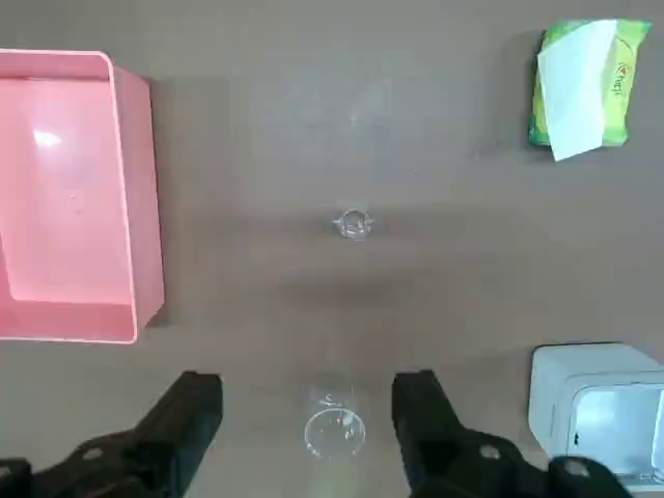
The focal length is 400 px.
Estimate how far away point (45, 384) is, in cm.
60.5
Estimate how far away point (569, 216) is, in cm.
53.3
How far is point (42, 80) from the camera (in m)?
0.50
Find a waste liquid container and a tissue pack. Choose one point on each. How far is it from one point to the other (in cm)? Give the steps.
Waste liquid container: pixel (136, 197), depth ≈ 46.5 cm
Tissue pack: pixel (584, 89), depth ≈ 43.4 cm
Gap across the image ≈ 51.6 cm
Depth gap = 46.5 - 43.4 = 3.1 cm
Distance = sqrt(gap across the image^2 + depth gap^2) = sqrt(51.6^2 + 3.1^2) = 51.7 cm
